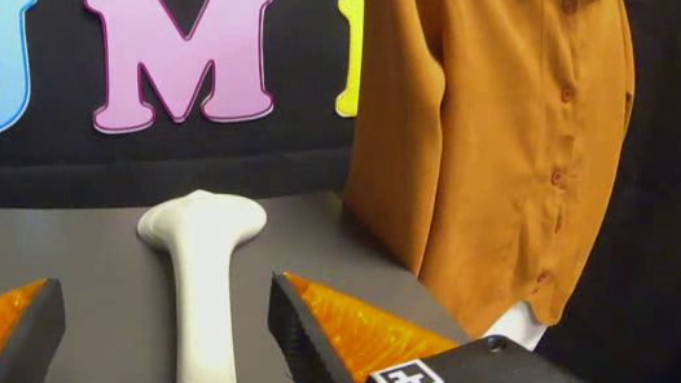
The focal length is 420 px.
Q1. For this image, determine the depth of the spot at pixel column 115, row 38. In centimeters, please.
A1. 58.8

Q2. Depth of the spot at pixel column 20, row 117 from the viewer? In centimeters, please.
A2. 55.5

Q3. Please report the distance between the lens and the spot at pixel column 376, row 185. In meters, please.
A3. 0.396

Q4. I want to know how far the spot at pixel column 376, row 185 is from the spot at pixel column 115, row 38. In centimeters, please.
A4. 52.7

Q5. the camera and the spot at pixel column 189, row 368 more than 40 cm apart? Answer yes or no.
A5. No.

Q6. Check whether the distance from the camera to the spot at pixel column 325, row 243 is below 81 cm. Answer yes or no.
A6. Yes.

